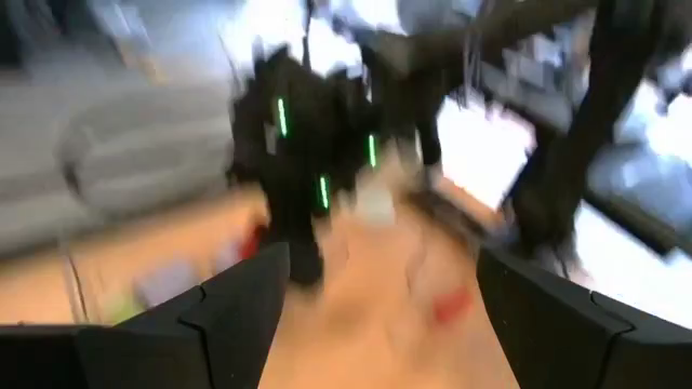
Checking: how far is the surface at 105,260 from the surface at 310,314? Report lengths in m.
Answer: 0.263 m
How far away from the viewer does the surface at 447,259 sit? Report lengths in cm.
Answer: 58.8 cm
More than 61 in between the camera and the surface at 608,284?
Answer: No
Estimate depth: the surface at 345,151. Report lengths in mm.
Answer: 292 mm
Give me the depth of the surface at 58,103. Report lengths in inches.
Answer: 80.8 in
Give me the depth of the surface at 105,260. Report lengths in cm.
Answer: 42.8 cm
